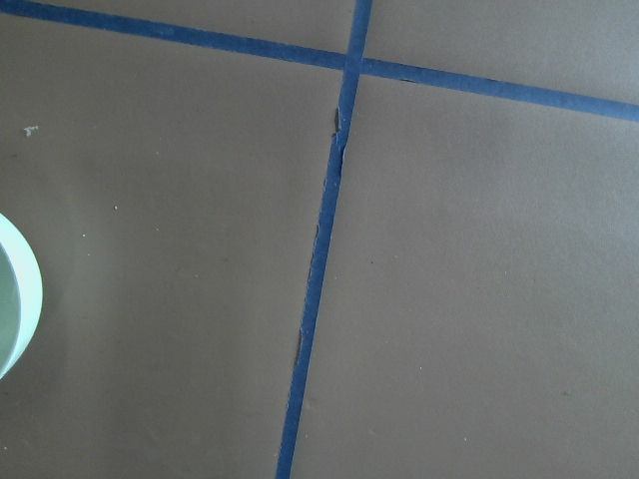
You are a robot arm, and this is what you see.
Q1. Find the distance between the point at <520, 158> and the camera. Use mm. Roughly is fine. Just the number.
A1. 299

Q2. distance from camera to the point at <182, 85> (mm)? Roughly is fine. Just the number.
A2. 292

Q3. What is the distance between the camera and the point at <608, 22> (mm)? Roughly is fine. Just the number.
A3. 289

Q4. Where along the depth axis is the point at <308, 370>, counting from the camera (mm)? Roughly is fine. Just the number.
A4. 316

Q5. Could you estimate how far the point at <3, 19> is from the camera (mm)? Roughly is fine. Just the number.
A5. 287

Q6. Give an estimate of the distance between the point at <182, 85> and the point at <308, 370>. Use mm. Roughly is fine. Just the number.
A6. 205

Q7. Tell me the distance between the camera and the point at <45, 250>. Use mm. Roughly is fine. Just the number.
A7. 305

